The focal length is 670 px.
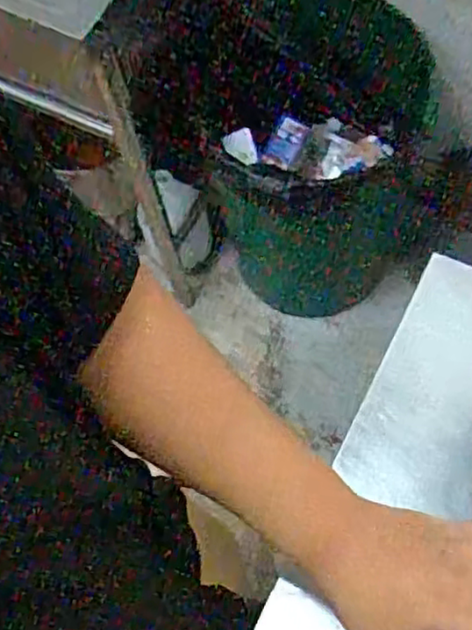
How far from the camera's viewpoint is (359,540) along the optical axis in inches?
15.55

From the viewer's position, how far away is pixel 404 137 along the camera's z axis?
1207mm

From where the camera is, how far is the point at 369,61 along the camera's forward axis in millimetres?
1032

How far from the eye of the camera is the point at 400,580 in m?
0.382

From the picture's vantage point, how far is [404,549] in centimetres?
38.6

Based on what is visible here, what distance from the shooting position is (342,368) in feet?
4.616

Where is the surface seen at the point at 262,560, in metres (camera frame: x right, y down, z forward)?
(0.017, 0.155, 0.400)

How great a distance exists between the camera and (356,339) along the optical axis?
140.7 cm

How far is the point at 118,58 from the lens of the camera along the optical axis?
0.919m

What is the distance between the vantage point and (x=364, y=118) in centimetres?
117.6

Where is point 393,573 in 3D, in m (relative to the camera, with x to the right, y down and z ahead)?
(0.098, 0.160, 0.385)

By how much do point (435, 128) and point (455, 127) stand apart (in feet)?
0.118

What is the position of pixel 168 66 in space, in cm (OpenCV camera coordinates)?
(-8.0, -31.1, 95.8)

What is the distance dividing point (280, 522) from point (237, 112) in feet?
2.622

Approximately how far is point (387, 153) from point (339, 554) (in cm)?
93.4
